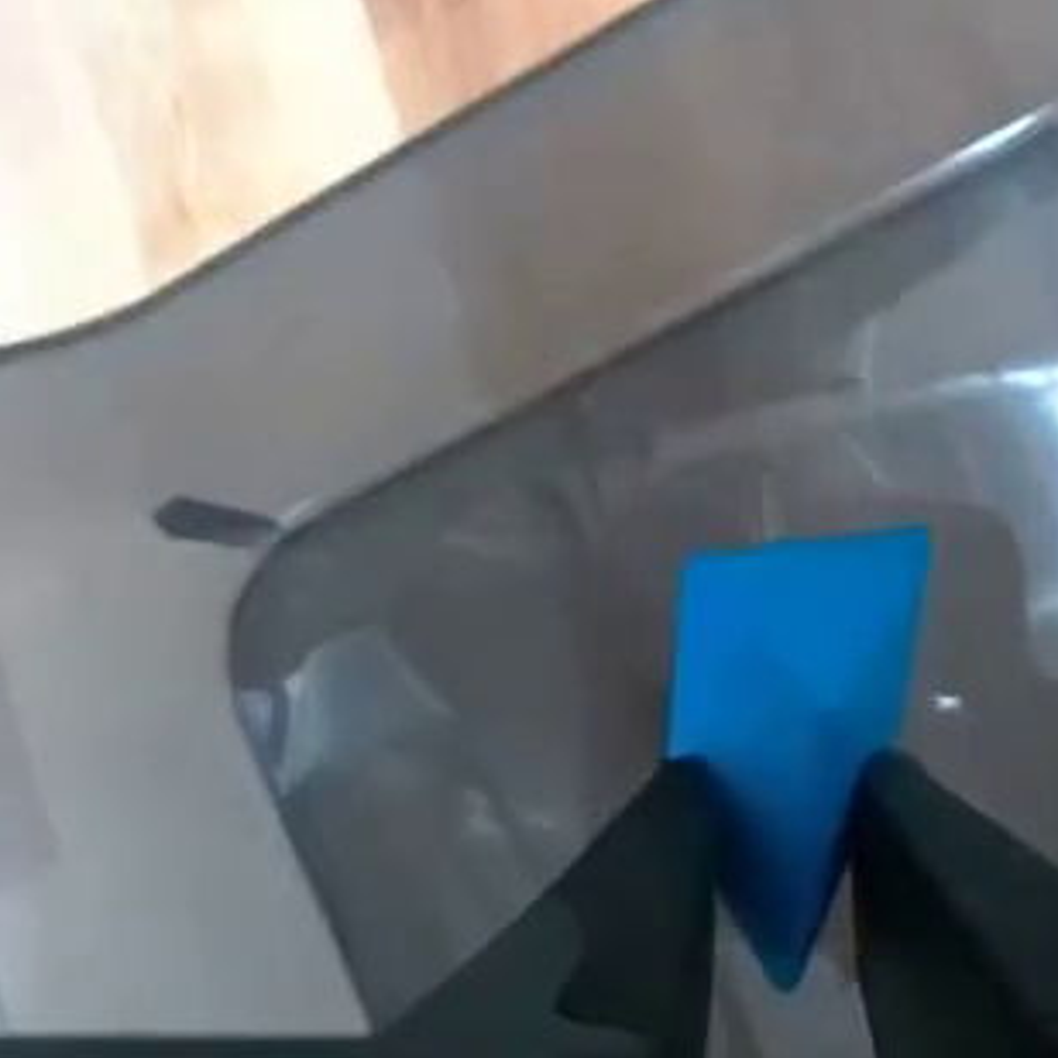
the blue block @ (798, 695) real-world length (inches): 1.4
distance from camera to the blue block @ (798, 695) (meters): 0.100
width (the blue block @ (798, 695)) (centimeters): 1.9
